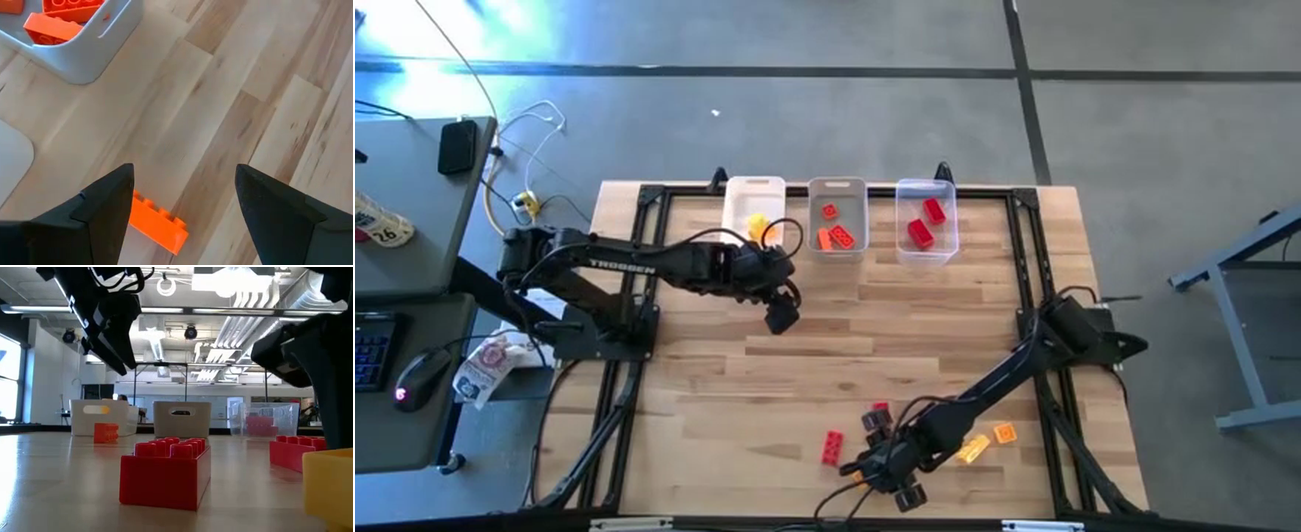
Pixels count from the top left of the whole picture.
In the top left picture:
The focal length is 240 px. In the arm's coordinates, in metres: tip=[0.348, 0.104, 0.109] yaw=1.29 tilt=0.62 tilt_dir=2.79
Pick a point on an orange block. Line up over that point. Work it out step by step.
Orange block: pixel (157, 224)
Where the gripper would land: (172, 189)
Gap right in the picture ≈ -0.015 m
Gap up in the picture ≈ -0.028 m
Picture right, in the arm's axes = (cos(yaw), sin(yaw)) = (cos(1.29), sin(1.29)) = (0.277, 0.961)
Picture up, in the arm's axes = (-sin(yaw), cos(yaw)) = (-0.961, 0.277)
Move = gap right × picture right + gap up × picture up = -0.015 × (0.277, 0.961) + (-0.028) × (-0.961, 0.277) = (0.023, -0.022) m
New position = tip + move = (0.348, 0.104) + (0.023, -0.022) = (0.371, 0.082) m
Distance to move = √(0.023² + (-0.022)²) = 0.032 m
Lined up to begin with (within 0.02 m)? 0.032 ≥ 0.02, so no
